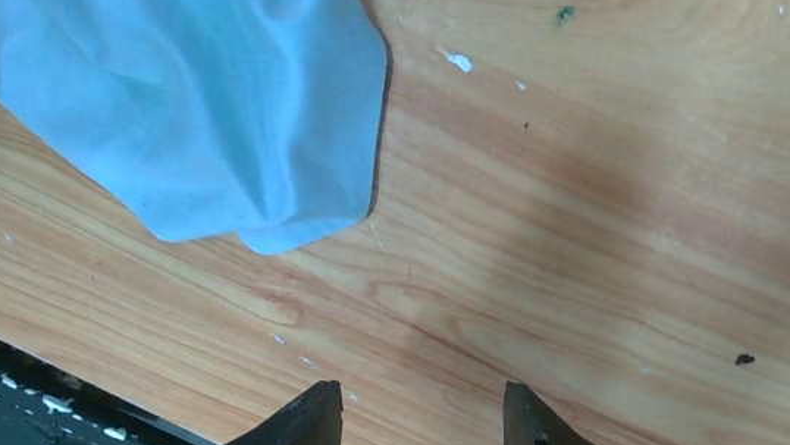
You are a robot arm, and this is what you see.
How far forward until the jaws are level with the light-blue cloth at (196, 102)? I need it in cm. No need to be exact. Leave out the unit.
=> 7
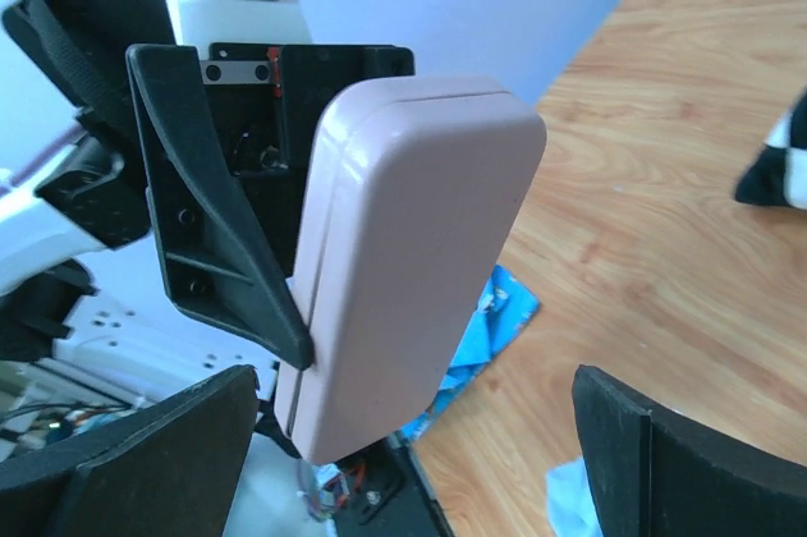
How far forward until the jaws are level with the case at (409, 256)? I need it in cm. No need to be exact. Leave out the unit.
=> 4
